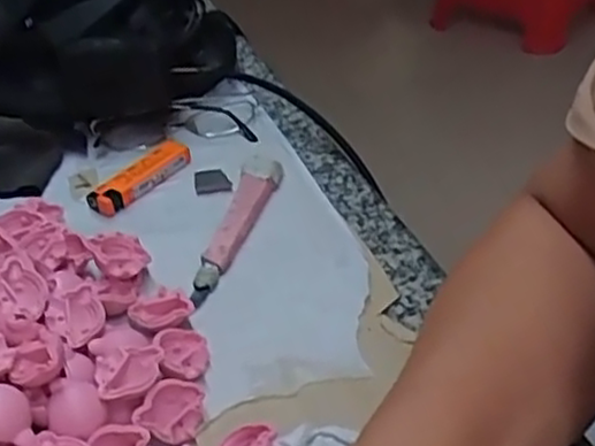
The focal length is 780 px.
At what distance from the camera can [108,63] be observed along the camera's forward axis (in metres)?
0.55

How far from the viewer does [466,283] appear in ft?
1.18

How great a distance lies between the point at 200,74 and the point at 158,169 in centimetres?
8.9

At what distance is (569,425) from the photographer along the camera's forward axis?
0.33m

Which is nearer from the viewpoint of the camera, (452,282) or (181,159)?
(452,282)

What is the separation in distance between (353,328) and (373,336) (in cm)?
1.1

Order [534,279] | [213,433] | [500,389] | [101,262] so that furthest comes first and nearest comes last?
[101,262], [213,433], [534,279], [500,389]

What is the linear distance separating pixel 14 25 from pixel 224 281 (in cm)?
39.3

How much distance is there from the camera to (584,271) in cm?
34.1

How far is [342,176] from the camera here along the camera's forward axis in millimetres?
533

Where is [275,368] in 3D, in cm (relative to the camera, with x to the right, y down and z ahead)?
(-1.1, 7.4, 39.6)

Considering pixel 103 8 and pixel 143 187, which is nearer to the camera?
pixel 143 187

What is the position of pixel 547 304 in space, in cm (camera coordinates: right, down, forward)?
(10.2, 3.3, 32.9)

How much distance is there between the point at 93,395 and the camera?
0.35m

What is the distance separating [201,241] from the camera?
51.2 cm

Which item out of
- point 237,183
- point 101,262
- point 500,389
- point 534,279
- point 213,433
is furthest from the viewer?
point 237,183

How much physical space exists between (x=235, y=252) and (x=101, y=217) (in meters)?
0.10

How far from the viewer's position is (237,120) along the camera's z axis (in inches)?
23.19

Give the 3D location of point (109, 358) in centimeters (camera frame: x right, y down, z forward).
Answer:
(-9.0, 6.5, 36.9)

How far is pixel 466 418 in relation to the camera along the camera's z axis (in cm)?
29.2

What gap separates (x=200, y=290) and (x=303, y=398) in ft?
0.31

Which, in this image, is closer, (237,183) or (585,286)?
(585,286)

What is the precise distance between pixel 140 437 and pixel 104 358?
0.154 ft
